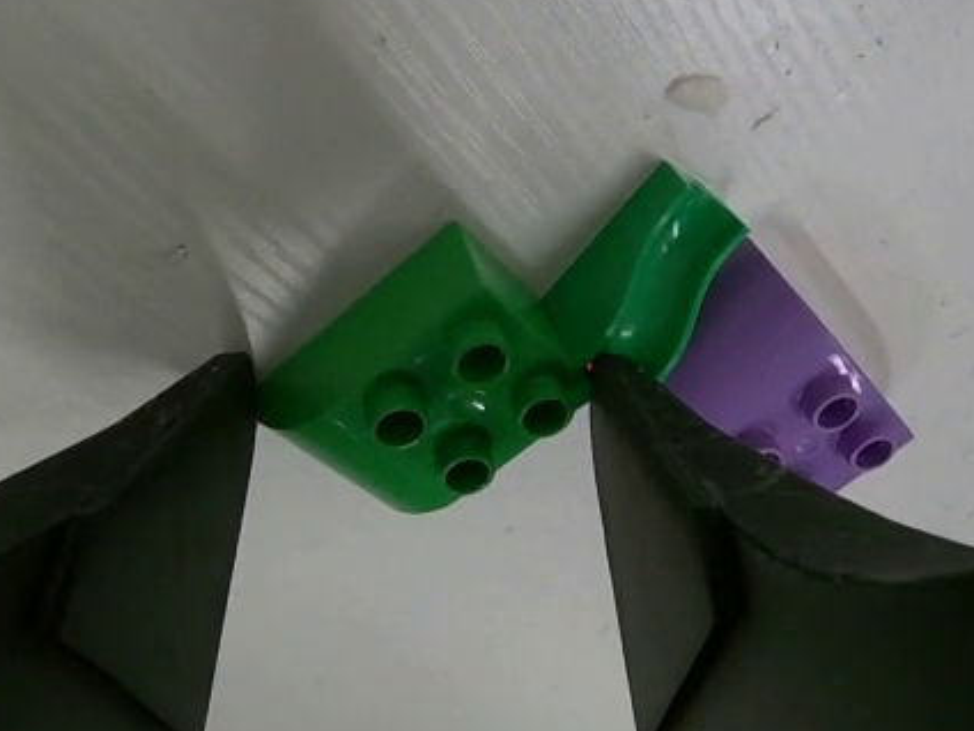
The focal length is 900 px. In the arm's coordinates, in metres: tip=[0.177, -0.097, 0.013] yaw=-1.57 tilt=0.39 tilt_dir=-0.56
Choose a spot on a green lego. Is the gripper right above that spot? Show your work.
Green lego: at (628, 297)
Going straight down, the gripper lands at: (419, 372)
Offset right in the image ≈ 0.032 m
Offset up in the image ≈ 0.014 m
Image right, in the arm's axes = (cos(yaw), sin(yaw)) = (cos(-1.57), sin(-1.57)) = (0.001, -1.000)
Image up, in the arm's axes = (-sin(yaw), cos(yaw)) = (1.000, 0.001)
Move = offset right × image right + offset up × image up = 0.032 × (0.001, -1.000) + 0.014 × (1.000, 0.001) = (0.014, -0.032) m
Goal = tip + move = (0.177, -0.097) + (0.014, -0.032) = (0.191, -0.129) m
Length of the move = √(0.014² + (-0.032)²) = 0.035 m
Lined up (within 0.02 m)? 0.035 ≥ 0.02, so no
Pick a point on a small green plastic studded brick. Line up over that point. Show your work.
Small green plastic studded brick: at (439, 375)
Going straight down, the gripper lands at: (419, 372)
Offset right in the image ≈ 0.001 m
Offset up in the image ≈ 0.008 m
Image right, in the arm's axes = (cos(yaw), sin(yaw)) = (cos(-1.57), sin(-1.57)) = (0.001, -1.000)
Image up, in the arm's axes = (-sin(yaw), cos(yaw)) = (1.000, 0.001)
Move = offset right × image right + offset up × image up = 0.001 × (0.001, -1.000) + 0.008 × (1.000, 0.001) = (0.008, -0.001) m
Goal = tip + move = (0.177, -0.097) + (0.008, -0.001) = (0.185, -0.098) m
Length of the move = √(0.008² + (-0.001)²) = 0.008 m
Lined up before the move (within 0.02 m)? 0.008 < 0.02, so yes
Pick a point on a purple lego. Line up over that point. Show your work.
Purple lego: at (766, 375)
Going straight down, the gripper lands at: (419, 372)
Offset right in the image ≈ 0.057 m
Offset up in the image ≈ -0.002 m
Image right, in the arm's axes = (cos(yaw), sin(yaw)) = (cos(-1.57), sin(-1.57)) = (0.001, -1.000)
Image up, in the arm's axes = (-sin(yaw), cos(yaw)) = (1.000, 0.001)
Move = offset right × image right + offset up × image up = 0.057 × (0.001, -1.000) + (-0.002) × (1.000, 0.001) = (-0.002, -0.057) m
Goal = tip + move = (0.177, -0.097) + (-0.002, -0.057) = (0.175, -0.154) m
Length of the move = √((-0.002)² + (-0.057)²) = 0.057 m
Lined up before the move (within 0.02 m)? 0.057 ≥ 0.02, so no
